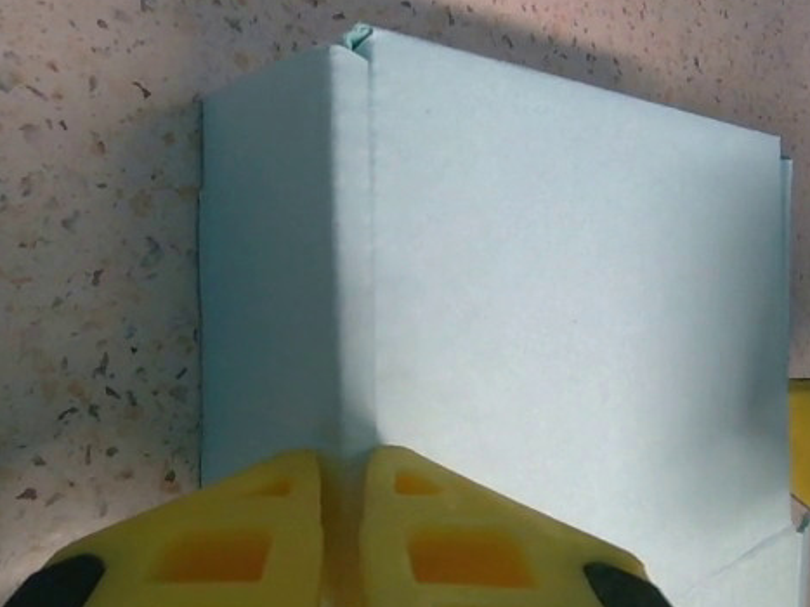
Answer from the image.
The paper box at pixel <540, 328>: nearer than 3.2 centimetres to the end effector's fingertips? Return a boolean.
false
